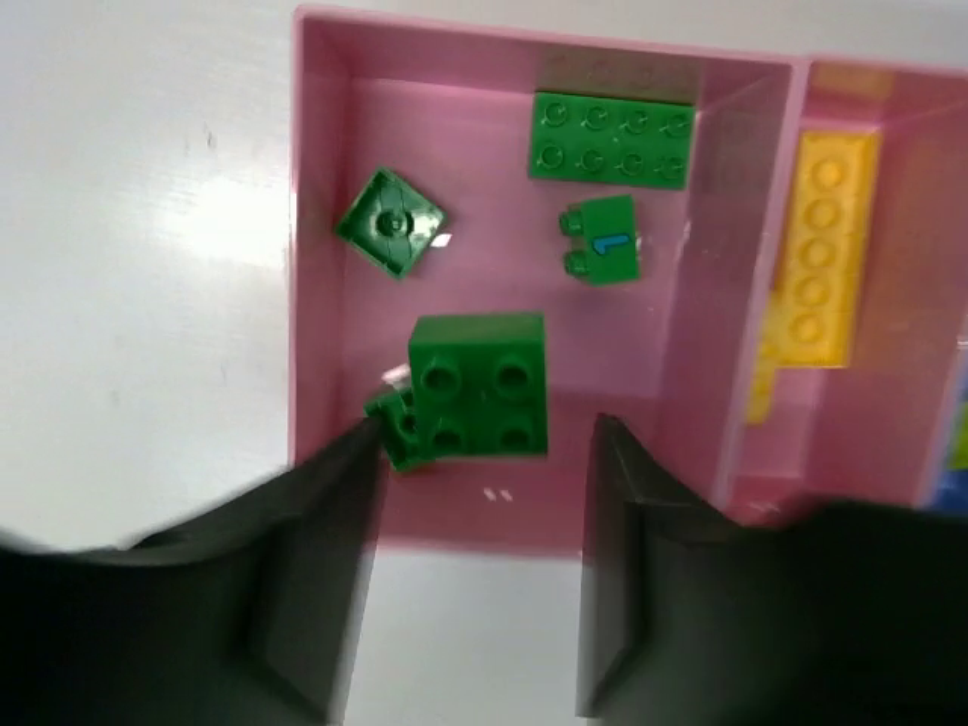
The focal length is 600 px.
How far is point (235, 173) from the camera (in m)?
0.24
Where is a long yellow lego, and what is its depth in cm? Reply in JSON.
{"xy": [835, 177], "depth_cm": 23.7}
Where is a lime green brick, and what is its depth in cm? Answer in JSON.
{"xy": [586, 136], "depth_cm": 23.0}
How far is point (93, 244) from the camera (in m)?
0.25
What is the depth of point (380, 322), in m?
0.26
